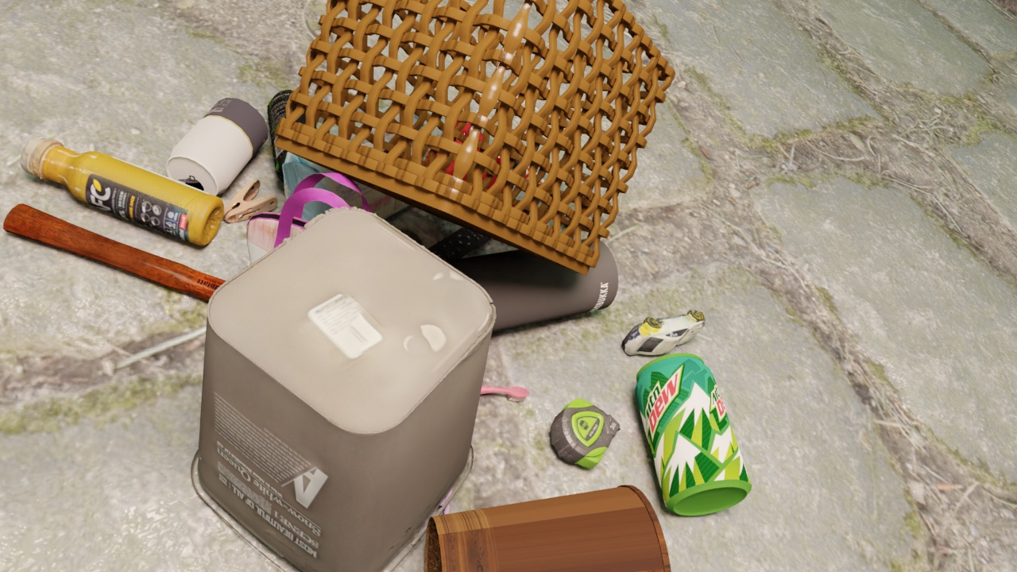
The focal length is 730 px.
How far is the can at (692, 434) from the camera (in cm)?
73.0
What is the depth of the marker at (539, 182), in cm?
94.1
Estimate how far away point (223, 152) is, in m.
0.75
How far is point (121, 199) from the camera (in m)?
0.70
